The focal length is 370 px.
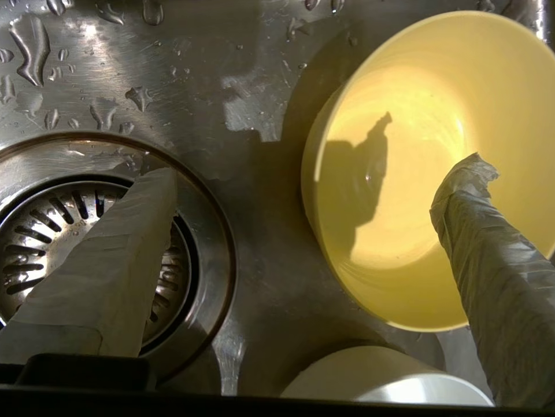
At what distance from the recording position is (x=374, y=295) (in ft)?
0.533

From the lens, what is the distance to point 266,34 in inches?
6.16

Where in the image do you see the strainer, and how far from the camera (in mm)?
(39, 244), 143 mm

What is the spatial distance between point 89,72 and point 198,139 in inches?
1.85

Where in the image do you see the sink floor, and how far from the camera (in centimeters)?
[28,46], 13.1 centimeters

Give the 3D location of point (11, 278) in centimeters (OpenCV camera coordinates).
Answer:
(-10.3, 2.7, 14.1)

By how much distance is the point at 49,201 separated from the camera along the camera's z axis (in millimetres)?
142

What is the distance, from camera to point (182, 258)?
0.163 m

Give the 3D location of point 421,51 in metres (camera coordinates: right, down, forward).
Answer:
(0.061, -0.067, 0.160)

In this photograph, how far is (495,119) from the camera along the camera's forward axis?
179 mm

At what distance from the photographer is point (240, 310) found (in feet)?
0.576

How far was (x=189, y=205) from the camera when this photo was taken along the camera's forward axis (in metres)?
0.161

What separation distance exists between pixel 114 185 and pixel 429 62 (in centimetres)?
14.7

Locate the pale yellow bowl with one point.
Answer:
(450, 168)

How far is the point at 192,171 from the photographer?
0.159m

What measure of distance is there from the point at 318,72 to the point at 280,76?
1.8 centimetres

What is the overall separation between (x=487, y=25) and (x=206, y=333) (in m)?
0.172

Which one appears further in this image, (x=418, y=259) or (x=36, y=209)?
(x=418, y=259)
